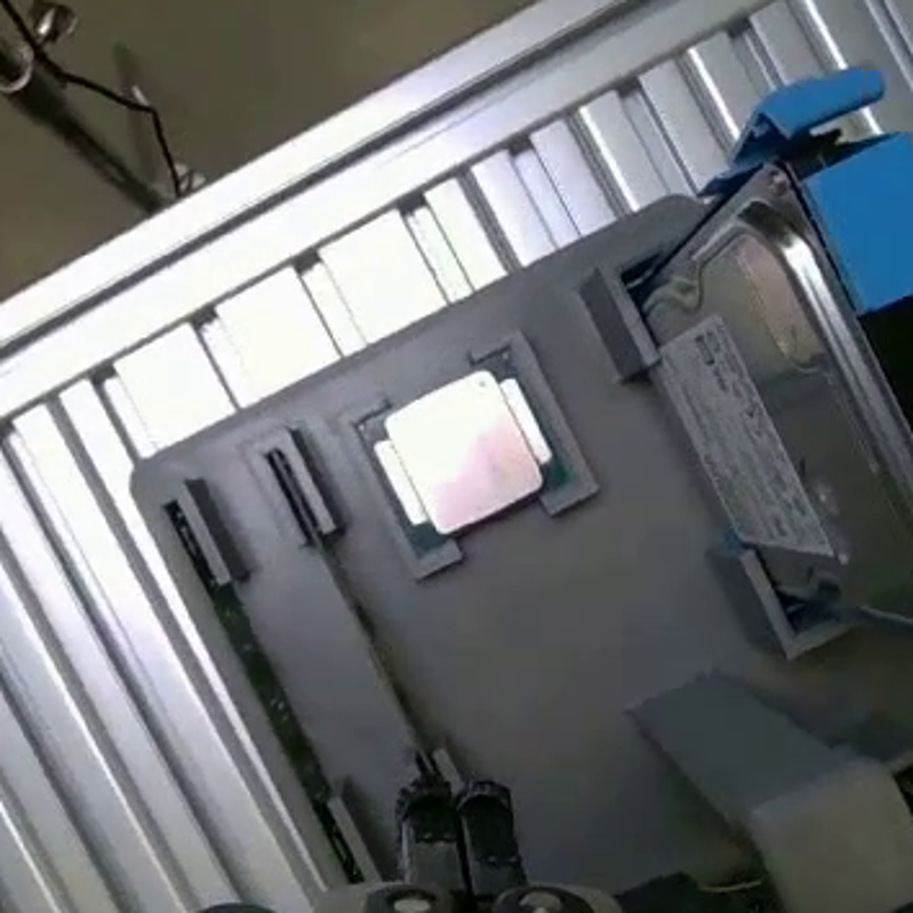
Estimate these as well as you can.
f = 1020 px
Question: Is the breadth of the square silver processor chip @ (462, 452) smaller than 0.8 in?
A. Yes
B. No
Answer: B.

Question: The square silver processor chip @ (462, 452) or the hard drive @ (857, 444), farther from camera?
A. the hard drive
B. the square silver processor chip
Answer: B.

